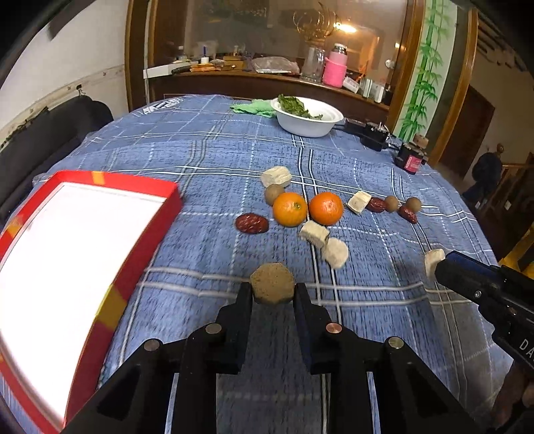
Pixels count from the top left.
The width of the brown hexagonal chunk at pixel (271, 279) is 26 mm.
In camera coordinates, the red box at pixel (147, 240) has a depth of 144 mm.
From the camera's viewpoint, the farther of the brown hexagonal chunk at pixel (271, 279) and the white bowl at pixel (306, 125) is the white bowl.
